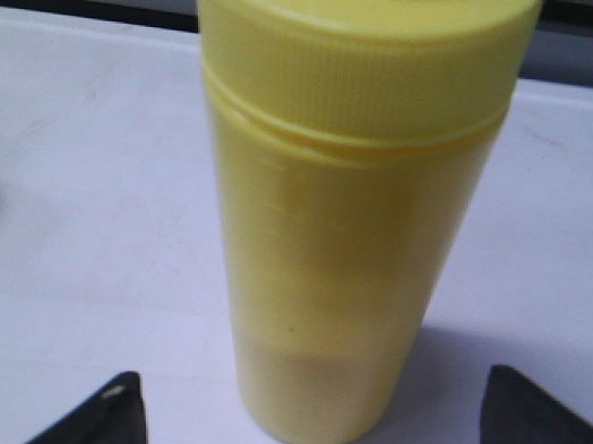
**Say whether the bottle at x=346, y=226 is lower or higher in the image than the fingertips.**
higher

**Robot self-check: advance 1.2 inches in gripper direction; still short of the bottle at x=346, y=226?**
no

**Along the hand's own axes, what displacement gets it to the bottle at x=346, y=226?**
right by 0.1 inches, up by 1.4 inches, forward by 0.5 inches

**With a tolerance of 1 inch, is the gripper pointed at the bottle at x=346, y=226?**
no

